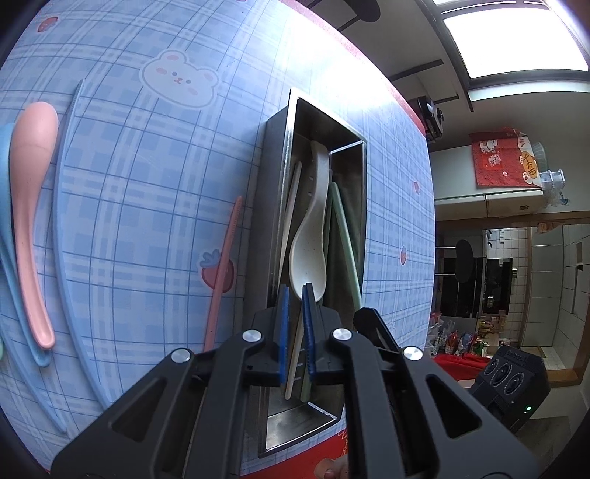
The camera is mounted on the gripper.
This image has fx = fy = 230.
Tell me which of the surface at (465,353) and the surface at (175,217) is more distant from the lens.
the surface at (465,353)
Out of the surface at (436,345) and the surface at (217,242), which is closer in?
the surface at (217,242)
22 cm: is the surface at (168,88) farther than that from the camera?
no
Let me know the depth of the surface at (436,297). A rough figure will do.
290 cm
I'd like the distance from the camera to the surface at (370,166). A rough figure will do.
28 cm
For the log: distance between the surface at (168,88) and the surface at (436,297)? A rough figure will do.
372 cm
